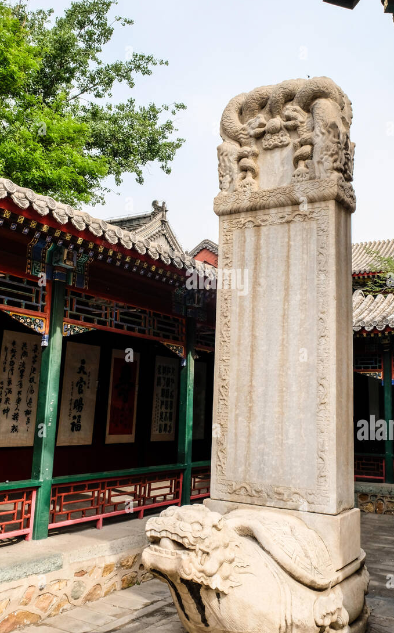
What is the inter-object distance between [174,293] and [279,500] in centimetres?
363

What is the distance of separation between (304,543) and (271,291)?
1.70m

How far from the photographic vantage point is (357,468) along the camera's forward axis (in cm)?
960

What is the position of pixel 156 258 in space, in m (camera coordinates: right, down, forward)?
(-0.41, -0.59, 5.39)

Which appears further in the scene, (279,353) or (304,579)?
(279,353)

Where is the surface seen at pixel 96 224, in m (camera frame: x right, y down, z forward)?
(-0.88, -0.80, 4.64)

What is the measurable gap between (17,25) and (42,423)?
39.0 feet

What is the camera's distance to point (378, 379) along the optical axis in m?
9.47

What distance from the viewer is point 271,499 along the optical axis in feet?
12.0

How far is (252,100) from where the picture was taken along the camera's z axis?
4.23m

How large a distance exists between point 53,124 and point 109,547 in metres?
11.3

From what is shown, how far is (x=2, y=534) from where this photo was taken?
4.46 m

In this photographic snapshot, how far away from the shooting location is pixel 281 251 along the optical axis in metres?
3.91

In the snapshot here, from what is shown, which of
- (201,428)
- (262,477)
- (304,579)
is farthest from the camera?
(201,428)

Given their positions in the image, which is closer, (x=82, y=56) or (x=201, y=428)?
(x=201, y=428)

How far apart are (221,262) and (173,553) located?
223cm

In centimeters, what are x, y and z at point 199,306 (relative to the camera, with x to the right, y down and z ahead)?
(4, -14, 706)

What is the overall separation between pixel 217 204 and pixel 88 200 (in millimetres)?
10839

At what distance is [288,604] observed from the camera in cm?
290

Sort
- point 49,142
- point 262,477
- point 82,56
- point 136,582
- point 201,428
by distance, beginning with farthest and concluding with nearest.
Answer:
point 82,56, point 49,142, point 201,428, point 136,582, point 262,477

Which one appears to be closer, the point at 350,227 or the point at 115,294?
the point at 350,227

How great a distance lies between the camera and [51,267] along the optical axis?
5.15m

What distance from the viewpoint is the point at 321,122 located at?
381 cm
